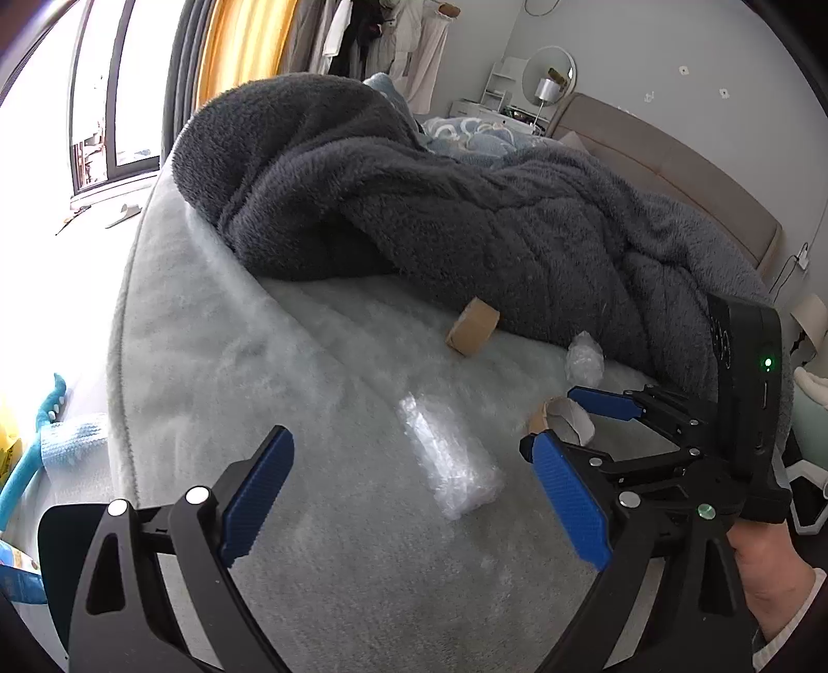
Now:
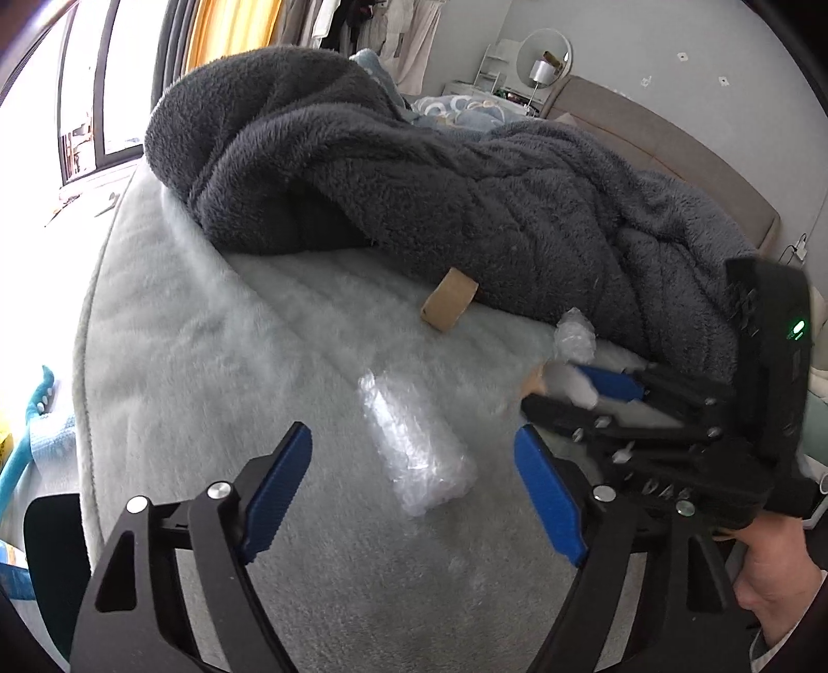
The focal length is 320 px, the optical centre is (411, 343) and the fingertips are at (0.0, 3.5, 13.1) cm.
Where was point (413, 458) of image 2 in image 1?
[453, 469]
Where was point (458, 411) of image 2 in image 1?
[484, 429]
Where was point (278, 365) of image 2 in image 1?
[322, 388]
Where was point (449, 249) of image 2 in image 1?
[472, 279]
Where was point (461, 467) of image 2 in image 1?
[494, 475]
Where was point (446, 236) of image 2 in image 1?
[469, 268]
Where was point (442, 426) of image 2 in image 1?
[475, 442]
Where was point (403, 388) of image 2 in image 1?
[440, 409]
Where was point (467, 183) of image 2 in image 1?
[486, 215]
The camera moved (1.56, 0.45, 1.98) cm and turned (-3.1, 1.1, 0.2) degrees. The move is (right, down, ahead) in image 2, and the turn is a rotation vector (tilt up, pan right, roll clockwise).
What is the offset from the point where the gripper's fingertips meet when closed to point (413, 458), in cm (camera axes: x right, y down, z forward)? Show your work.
In image 1: (453, 469)
Lens distortion: too large to triangulate
Estimated depth ≈ 11.9 cm
Right of the camera ≈ 0.1 cm
Down from the camera ≈ 4.5 cm
From the fingertips = (right, down, depth) - fingertips = (0.1, 4.5, 11.9) - (0.0, 3.5, 13.1) = (0.1, 1.0, -1.2) cm
Is that point where the fingertips would close? yes
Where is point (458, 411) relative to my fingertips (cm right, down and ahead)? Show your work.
In image 1: (484, 429)
Lens distortion: too large to triangulate
Estimated depth ≈ 17.7 cm
Right of the camera ≈ 2.7 cm
Down from the camera ≈ 3.9 cm
From the fingertips = (right, down, depth) - fingertips = (2.7, 3.9, 17.7) - (0.0, 3.5, 13.1) = (2.7, 0.4, 4.6) cm
Is that point where the fingertips would close? no
